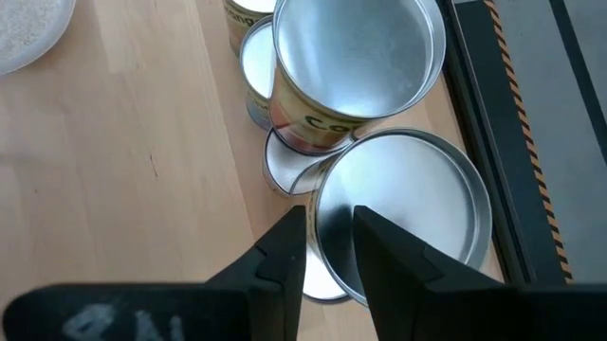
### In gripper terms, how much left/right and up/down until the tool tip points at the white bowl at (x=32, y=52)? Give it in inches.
left 9.7; up 2.3

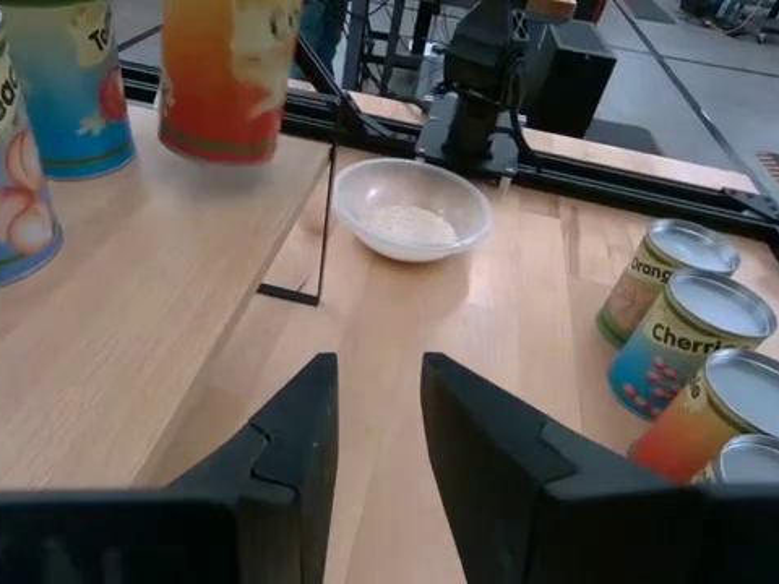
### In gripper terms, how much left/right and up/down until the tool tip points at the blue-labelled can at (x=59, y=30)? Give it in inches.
left 5.6; up 3.3

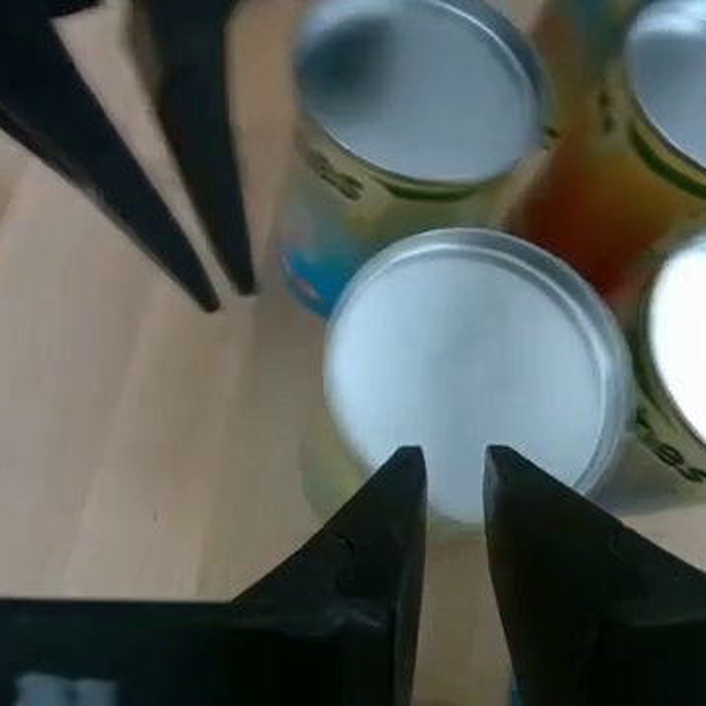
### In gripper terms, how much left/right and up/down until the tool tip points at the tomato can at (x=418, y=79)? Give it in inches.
left 0.1; up 2.7

